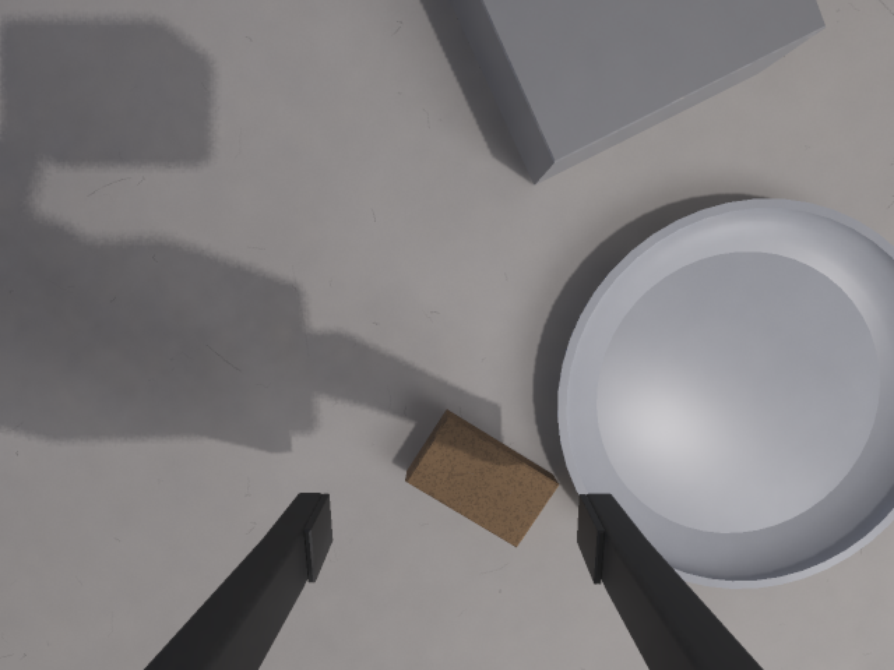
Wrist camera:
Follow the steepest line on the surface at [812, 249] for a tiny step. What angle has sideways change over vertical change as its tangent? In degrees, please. About 70 degrees
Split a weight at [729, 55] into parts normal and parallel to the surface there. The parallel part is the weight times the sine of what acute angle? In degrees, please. About 0 degrees
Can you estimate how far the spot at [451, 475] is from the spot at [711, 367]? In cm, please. About 11 centimetres
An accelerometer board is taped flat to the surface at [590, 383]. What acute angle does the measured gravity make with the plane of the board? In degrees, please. About 72 degrees
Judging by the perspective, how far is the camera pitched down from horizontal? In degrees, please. About 84 degrees
